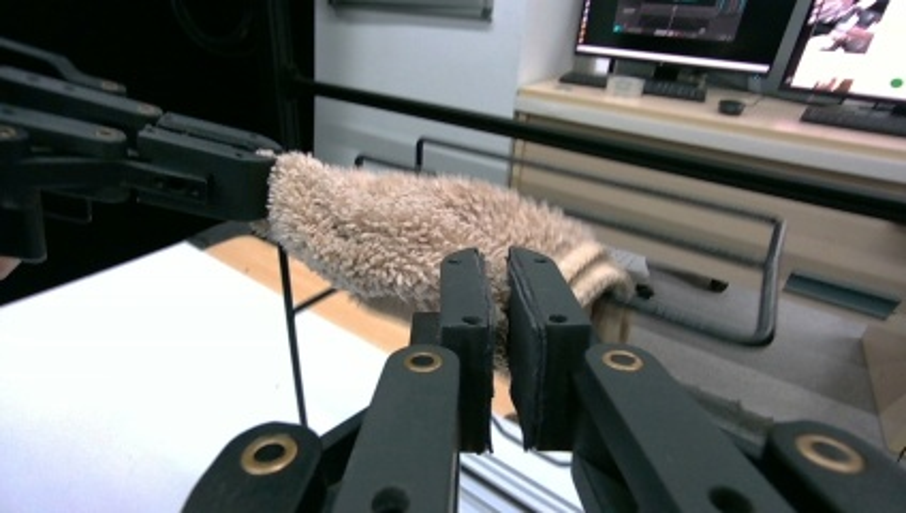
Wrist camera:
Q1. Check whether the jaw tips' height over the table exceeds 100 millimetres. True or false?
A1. True.

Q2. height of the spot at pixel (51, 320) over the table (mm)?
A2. Roughly 0 millimetres.

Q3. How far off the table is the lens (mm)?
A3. Roughly 334 millimetres.

